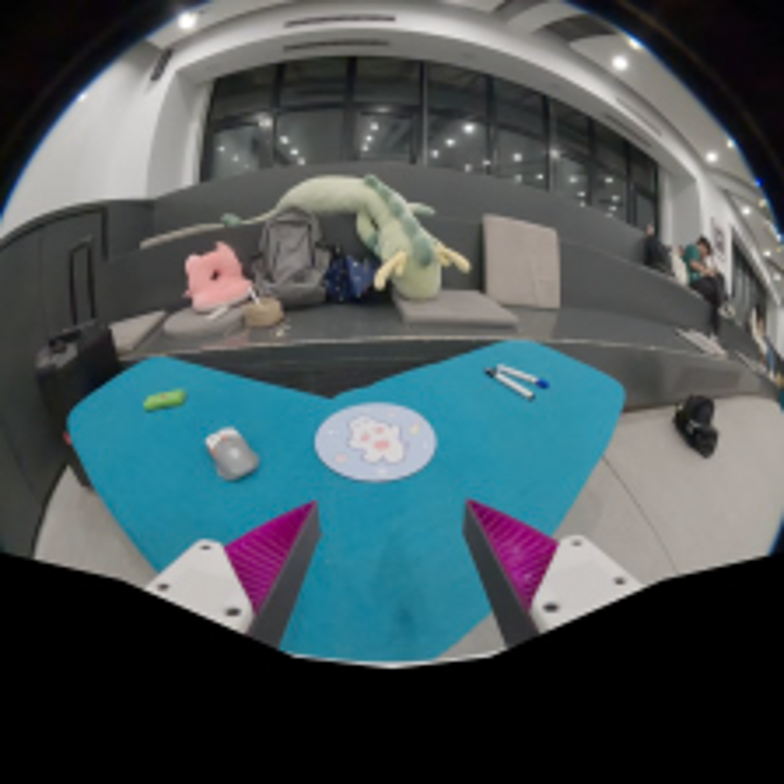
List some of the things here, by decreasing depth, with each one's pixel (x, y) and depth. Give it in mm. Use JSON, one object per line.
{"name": "beige cushion", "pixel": [523, 260], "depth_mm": 1368}
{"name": "dark blue bag", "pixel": [348, 281], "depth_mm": 1223}
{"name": "beige cushion", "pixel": [449, 306], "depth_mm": 1184}
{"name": "pink plush pillow", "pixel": [215, 281], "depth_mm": 1152}
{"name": "gray backpack", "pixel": [292, 267], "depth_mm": 1144}
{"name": "green dragon plush toy", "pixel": [414, 260], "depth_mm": 1078}
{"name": "beige cushion", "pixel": [183, 323], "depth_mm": 972}
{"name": "green object", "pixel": [162, 400], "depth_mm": 543}
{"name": "round blue mouse pad", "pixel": [379, 442], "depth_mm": 497}
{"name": "gray computer mouse", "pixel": [229, 449], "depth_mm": 413}

